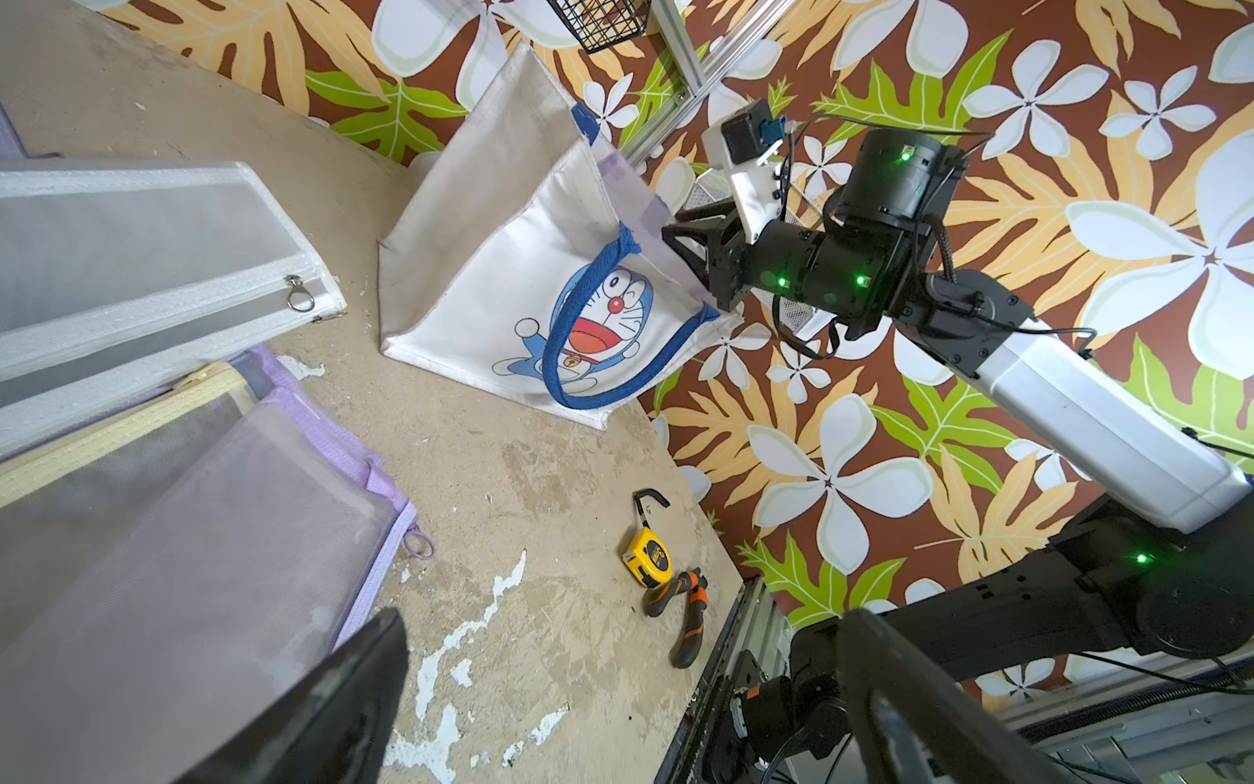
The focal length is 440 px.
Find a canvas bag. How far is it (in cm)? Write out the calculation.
Position in the image: (511, 262)
Opposite edges: (400, 359), (610, 200)
Span in the image = sqrt((610 - 400)^2 + (359 - 200)^2) = 263 px
Actual span: about 22.4 cm
Distance from the camera = focal length * actual span / span in the image = 440 * 22.4 / 263 = 37.5 cm
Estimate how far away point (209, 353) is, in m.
0.243
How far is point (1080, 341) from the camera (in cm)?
57.1
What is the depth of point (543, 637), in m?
0.344
